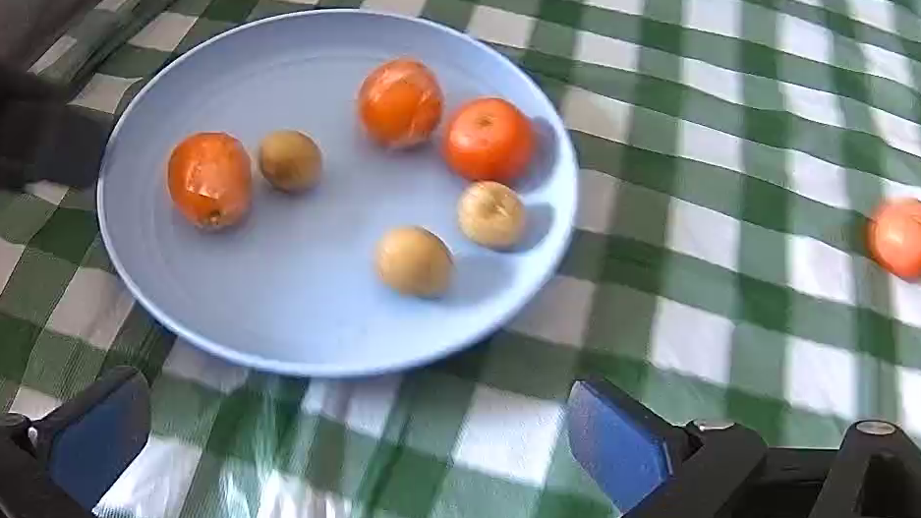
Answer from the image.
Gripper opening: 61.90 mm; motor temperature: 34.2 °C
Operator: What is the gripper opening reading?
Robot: 61.90 mm
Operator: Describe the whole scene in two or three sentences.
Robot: A pale blue plate holding three orange fruits and three smaller tan, roundish items sits on a green and white checked cloth. Another orange fruit lies on the cloth at the right edge. Two dark gripper fingers with blue pads reach in from the bottom of the view.
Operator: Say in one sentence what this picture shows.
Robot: A gripper is in front of a light blue plate of orange fruits and small tan round items on a checked tablecloth.
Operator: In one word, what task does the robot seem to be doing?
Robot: Sorting
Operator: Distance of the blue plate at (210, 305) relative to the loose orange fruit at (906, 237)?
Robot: around 30 centimetres
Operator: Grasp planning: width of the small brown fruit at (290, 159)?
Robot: around 3 centimetres
